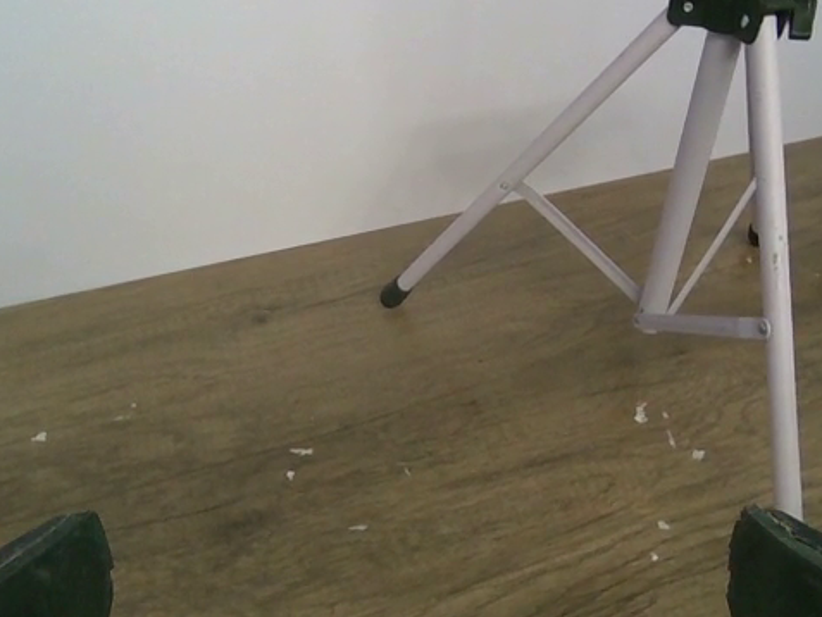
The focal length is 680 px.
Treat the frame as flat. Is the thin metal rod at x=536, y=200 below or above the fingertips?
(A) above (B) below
(A) above
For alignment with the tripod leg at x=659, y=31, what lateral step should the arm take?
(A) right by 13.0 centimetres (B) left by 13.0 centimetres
(A) right by 13.0 centimetres
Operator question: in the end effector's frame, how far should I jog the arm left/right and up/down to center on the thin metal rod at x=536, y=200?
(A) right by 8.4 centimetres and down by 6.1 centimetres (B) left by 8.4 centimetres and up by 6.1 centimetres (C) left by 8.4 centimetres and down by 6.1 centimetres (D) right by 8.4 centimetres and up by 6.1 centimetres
(A) right by 8.4 centimetres and down by 6.1 centimetres
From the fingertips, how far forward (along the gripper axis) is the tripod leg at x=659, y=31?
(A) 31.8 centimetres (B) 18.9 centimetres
(A) 31.8 centimetres
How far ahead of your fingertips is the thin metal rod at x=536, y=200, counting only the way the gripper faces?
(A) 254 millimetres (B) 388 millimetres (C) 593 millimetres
(B) 388 millimetres
